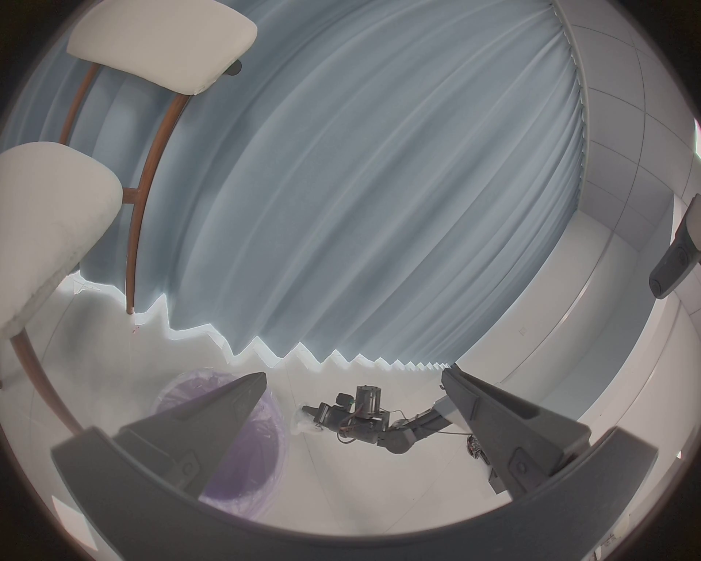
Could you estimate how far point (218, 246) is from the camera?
397 millimetres
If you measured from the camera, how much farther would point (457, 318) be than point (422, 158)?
750 millimetres
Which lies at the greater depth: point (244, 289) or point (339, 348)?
point (339, 348)
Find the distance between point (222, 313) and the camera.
540 millimetres
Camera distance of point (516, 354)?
1605 millimetres
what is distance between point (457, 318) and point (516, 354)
1302 millimetres
